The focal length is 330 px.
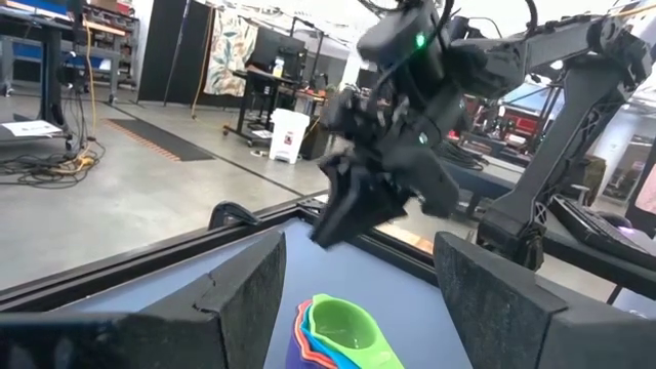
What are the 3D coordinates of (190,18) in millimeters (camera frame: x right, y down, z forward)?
(-2166, -2590, 5061)

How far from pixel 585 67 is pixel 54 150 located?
3450 millimetres

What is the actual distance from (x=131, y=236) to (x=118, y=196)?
0.570 meters

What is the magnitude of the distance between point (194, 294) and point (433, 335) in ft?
1.380

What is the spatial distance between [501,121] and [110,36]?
16.073 feet

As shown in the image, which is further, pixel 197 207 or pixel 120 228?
pixel 197 207

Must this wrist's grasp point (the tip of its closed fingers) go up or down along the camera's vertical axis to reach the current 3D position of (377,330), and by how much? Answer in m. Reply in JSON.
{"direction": "down", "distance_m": 0.109}

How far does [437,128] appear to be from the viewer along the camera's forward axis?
32.1 cm

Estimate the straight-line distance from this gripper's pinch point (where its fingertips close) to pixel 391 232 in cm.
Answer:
57.3

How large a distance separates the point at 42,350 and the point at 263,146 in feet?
15.025

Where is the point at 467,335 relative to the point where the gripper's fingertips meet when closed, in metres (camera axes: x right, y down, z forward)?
(0.025, 0.019, -0.025)

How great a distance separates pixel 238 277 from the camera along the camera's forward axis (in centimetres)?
7.2

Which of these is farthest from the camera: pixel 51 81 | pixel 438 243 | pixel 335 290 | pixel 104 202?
pixel 51 81

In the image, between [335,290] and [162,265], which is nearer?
[162,265]

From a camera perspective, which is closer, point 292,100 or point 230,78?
point 292,100

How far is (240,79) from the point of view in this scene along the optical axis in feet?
19.307

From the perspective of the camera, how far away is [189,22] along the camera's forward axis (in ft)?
16.631

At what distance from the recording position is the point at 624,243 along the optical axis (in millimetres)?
755

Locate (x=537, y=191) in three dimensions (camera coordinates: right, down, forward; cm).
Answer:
(29.4, 0.5, 46.9)

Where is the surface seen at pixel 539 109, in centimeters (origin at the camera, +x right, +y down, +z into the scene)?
(212.4, -79.5, 334.7)

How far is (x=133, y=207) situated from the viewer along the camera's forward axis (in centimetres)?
222.4

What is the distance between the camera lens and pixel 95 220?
1.971 metres

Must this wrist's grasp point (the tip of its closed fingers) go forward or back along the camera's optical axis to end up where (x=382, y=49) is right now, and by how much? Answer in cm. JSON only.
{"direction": "forward", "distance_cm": 17.0}

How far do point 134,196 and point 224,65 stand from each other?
387.6 cm

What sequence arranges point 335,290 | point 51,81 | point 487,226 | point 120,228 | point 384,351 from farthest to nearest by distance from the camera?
1. point 51,81
2. point 120,228
3. point 487,226
4. point 335,290
5. point 384,351

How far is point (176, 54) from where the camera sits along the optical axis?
5126mm

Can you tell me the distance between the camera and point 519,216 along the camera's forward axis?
0.473 m
